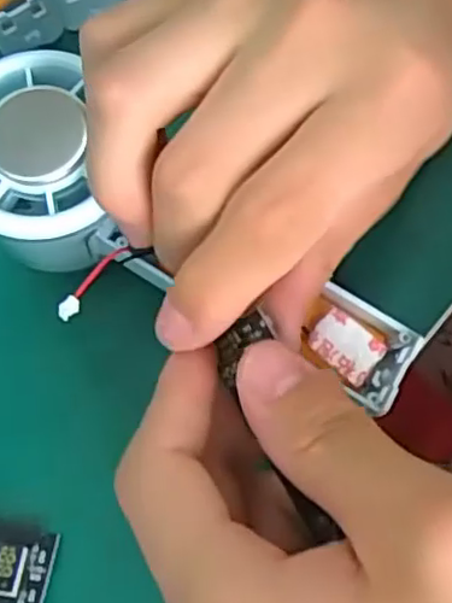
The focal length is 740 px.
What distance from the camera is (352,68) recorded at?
16.3cm

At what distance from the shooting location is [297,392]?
175 mm

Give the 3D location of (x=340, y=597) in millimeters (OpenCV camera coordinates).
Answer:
(20, 52, 145)

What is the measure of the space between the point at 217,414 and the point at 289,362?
27 millimetres

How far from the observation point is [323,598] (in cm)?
14.5

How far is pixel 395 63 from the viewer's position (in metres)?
0.163

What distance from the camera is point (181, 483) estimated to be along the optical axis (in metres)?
0.167

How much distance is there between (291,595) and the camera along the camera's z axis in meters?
0.146

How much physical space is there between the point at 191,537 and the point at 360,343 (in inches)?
3.34

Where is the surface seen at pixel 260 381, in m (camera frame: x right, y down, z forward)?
(0.008, 0.018, 0.177)

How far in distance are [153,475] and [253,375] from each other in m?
0.031

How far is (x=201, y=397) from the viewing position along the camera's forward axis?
0.607 feet

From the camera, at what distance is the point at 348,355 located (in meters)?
0.219

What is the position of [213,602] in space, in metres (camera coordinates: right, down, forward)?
(-0.002, 0.055, 0.149)

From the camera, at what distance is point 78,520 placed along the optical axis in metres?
0.239

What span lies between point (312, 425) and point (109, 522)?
9.9cm

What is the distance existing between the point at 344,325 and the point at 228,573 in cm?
8.9

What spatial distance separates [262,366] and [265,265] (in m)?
0.025
